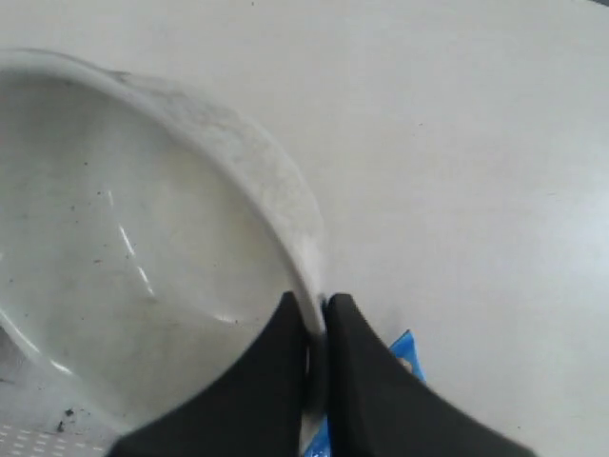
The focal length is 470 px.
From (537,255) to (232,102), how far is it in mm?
268

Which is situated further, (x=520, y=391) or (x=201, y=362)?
(x=520, y=391)

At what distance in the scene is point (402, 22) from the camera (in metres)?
0.348

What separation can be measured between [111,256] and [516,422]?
335 millimetres

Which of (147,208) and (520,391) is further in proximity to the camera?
(520,391)

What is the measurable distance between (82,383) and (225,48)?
0.715 feet

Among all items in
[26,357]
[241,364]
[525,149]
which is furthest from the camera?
[525,149]

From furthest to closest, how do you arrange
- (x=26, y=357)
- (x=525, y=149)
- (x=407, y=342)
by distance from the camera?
(x=525, y=149), (x=407, y=342), (x=26, y=357)

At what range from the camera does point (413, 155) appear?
1.136 feet

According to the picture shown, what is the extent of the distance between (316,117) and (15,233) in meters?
0.210

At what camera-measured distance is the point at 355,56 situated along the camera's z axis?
33.4cm

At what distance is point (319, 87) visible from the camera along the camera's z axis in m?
0.323

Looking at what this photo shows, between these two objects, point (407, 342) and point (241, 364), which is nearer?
point (241, 364)

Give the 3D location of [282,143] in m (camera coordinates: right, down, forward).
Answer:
(-0.014, -0.044, 0.313)

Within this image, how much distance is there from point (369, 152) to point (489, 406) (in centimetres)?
21.1

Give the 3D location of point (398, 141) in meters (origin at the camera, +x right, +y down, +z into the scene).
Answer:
(0.069, -0.050, 0.342)

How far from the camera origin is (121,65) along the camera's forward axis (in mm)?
283

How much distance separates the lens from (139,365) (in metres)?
0.167

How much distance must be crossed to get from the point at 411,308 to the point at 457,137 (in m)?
0.134

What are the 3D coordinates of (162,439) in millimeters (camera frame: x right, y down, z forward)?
(-17, 27, 56)

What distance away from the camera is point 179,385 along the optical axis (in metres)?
0.165

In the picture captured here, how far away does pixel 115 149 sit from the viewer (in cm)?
16.4

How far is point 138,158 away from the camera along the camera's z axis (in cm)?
16.9
